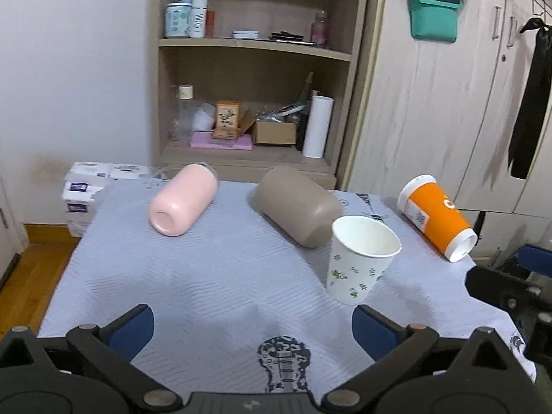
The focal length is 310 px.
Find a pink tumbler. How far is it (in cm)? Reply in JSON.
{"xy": [183, 200], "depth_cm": 37.5}
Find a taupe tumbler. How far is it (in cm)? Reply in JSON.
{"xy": [298, 211], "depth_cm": 37.7}
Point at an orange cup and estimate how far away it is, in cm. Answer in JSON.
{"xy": [436, 217], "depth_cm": 41.7}
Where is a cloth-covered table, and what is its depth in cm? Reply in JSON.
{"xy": [204, 278], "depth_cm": 34.3}
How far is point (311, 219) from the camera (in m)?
0.37
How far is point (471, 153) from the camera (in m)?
0.72
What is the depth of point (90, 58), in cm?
87.2
